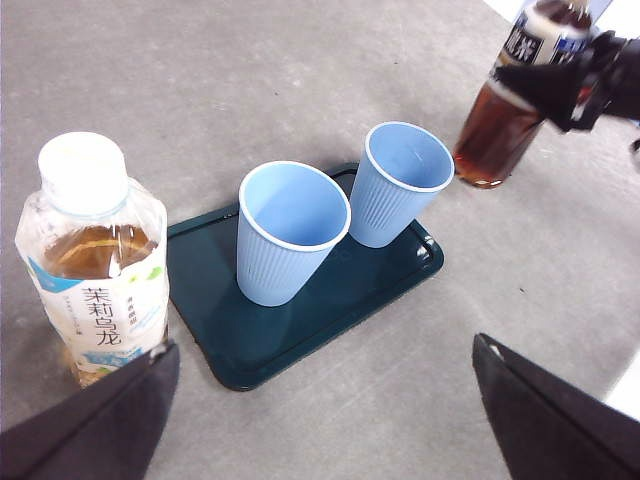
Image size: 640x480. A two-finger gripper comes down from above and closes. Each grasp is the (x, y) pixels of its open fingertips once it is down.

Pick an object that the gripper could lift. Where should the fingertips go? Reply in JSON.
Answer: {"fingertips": [[228, 228], [344, 239]]}

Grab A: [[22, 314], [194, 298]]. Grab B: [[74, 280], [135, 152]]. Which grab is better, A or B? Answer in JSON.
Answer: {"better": "B", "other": "misses"}

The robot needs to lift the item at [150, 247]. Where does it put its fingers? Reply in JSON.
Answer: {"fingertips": [[12, 231], [169, 209]]}

